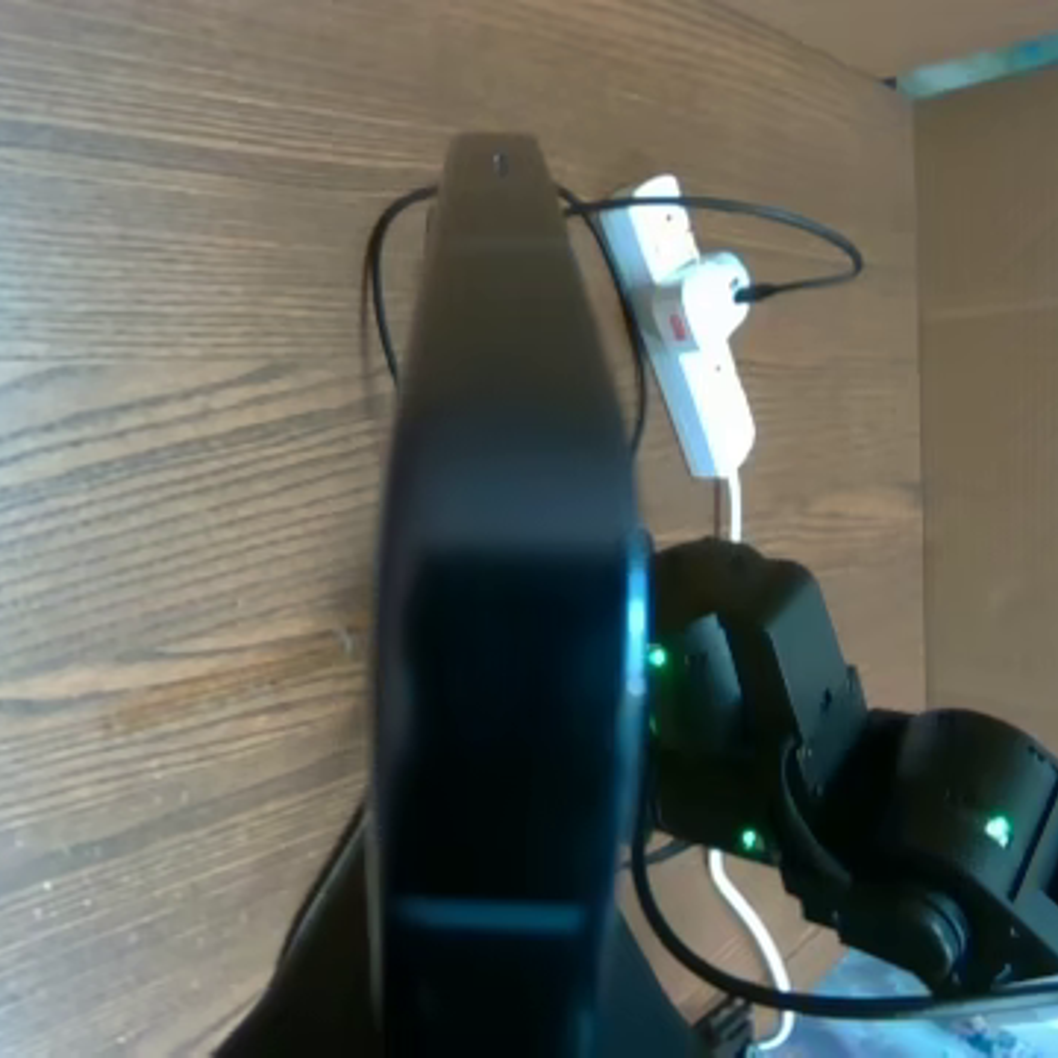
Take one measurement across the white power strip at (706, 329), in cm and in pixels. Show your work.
Physical span ≈ 6.6 cm
Opposite edges: (644, 353), (743, 316)
Span in pixels = √((743 - 644)² + (353 - 316)²) = 106 px
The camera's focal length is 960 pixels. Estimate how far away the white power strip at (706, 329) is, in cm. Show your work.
Distance = focal length × physical span / span in pixels = 960 × 6.6 / 106 = 59.8 cm
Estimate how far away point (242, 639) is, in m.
0.435
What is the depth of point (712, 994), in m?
0.069
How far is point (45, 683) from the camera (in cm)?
37.5
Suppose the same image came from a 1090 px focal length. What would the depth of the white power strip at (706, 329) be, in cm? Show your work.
Distance = focal length × physical span / span in pixels = 1090 × 6.6 / 106 = 67.9 cm
